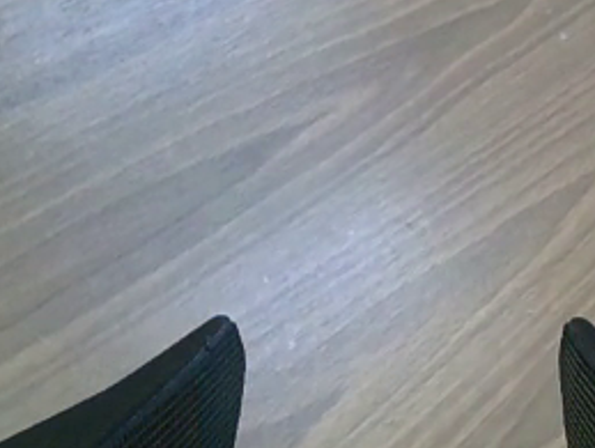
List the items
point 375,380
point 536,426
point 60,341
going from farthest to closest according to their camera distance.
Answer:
point 536,426, point 375,380, point 60,341

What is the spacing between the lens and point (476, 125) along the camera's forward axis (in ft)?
1.01

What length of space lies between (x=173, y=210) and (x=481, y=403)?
132mm

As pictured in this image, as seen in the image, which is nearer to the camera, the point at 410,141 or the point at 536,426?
the point at 410,141

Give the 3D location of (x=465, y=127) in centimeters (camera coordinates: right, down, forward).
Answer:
(5.8, -3.3, 30.4)

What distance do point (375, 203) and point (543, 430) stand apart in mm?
115

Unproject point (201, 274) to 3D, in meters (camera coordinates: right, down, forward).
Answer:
(-0.027, 0.014, 0.266)

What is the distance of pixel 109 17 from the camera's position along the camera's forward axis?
0.25 m

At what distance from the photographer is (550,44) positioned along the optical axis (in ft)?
1.05

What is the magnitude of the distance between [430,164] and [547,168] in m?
0.05

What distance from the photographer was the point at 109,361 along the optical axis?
25.6 centimetres

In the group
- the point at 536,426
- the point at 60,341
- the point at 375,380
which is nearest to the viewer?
the point at 60,341

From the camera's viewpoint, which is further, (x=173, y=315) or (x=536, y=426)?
(x=536, y=426)

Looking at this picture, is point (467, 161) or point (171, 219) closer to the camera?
point (171, 219)

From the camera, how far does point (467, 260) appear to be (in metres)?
0.31

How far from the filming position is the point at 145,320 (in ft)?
0.85

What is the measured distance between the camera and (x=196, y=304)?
26.6 cm

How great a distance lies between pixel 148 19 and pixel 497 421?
18.2cm

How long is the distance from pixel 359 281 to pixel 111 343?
79 millimetres

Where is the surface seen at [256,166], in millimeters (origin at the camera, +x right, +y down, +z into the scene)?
(-11, -17, 271)

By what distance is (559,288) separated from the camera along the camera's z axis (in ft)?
1.08

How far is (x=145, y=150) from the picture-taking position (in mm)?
256

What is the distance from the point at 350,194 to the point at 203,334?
0.504ft
